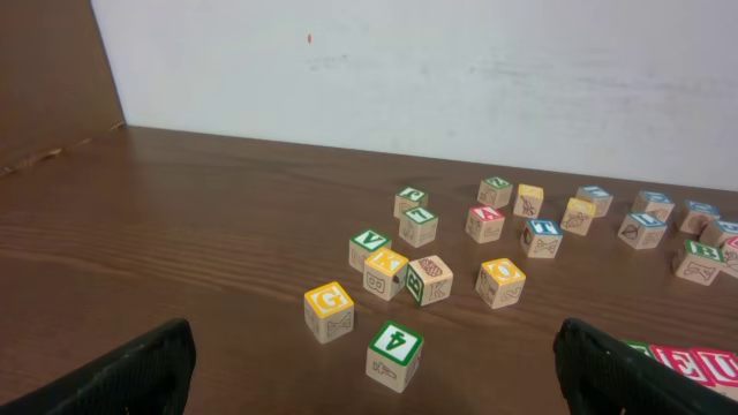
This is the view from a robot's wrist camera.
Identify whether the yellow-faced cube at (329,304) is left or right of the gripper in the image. left
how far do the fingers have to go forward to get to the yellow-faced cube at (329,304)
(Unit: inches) 6.1 in
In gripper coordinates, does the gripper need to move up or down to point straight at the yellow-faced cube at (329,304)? down
